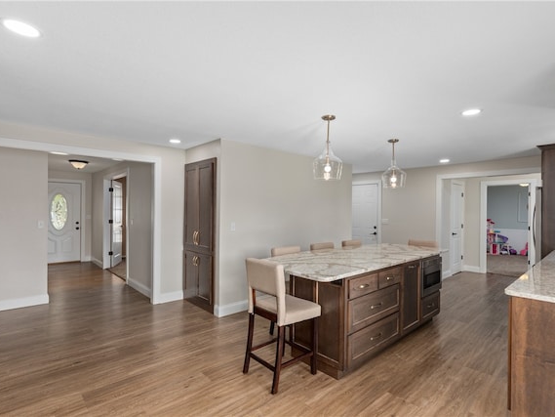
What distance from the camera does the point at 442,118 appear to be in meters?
3.08

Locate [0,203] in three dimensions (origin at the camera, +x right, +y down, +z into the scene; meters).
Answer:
(-3.76, -0.07, 4.25)

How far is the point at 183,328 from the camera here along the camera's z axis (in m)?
3.59

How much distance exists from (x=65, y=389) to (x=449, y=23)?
3.45 metres

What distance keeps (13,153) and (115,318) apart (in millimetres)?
2736

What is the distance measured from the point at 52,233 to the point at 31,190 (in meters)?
3.45

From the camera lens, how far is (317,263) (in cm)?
283

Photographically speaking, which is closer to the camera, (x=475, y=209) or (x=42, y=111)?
(x=42, y=111)

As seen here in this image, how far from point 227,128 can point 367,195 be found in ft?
15.6

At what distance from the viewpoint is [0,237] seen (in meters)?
4.24

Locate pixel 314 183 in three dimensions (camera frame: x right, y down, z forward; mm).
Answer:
(636, -435, 5272)

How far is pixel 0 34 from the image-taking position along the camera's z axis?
1697 mm

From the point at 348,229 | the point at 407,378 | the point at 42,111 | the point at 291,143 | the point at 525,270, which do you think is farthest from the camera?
the point at 525,270

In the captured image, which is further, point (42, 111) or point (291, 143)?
point (291, 143)

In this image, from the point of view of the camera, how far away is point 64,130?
3.69m

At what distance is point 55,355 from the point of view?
2888 millimetres

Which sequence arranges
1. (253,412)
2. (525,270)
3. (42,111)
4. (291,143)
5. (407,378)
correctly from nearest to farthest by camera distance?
(253,412) → (407,378) → (42,111) → (291,143) → (525,270)

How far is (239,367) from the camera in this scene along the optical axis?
8.78ft

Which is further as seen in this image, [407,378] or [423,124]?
[423,124]

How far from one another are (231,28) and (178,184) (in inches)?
136

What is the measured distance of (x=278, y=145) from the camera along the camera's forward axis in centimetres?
433

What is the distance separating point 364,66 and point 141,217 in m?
4.35

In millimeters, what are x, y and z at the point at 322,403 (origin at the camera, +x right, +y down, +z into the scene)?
(317, 1372, 2168)
